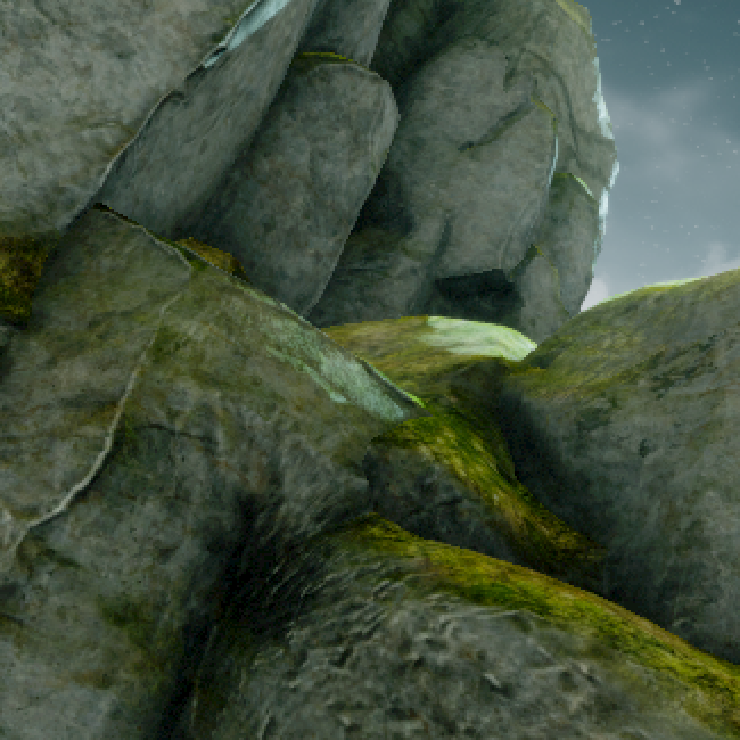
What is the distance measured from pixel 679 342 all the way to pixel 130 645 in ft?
13.2

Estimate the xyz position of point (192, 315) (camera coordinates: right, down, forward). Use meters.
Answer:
(-1.14, -0.34, 4.48)

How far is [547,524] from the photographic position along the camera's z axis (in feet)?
16.5

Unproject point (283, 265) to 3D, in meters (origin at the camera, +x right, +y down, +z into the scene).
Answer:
(-1.08, -1.26, 8.71)

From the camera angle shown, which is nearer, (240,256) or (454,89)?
(240,256)

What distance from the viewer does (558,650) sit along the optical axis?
359cm

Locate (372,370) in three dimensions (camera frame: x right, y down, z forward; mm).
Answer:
(-19, 2, 5190)

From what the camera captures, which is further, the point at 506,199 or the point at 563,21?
the point at 563,21

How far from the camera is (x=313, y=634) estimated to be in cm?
398

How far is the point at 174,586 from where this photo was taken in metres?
4.00

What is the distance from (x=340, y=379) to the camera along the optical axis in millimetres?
4922

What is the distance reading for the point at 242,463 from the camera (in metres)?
4.31

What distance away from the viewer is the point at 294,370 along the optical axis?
4706 millimetres

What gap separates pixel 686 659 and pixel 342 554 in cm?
169

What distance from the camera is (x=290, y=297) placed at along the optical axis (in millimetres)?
8813

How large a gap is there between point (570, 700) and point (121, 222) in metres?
4.17

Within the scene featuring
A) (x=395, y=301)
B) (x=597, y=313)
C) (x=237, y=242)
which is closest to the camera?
(x=597, y=313)

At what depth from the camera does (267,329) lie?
4767 mm

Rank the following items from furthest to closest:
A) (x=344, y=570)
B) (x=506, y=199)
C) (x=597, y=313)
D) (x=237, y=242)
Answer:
(x=506, y=199) > (x=237, y=242) > (x=597, y=313) > (x=344, y=570)

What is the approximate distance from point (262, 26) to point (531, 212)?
569 centimetres

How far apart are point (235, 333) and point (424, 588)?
191 cm

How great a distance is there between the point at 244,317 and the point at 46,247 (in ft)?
5.84

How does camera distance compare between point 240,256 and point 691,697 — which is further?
point 240,256
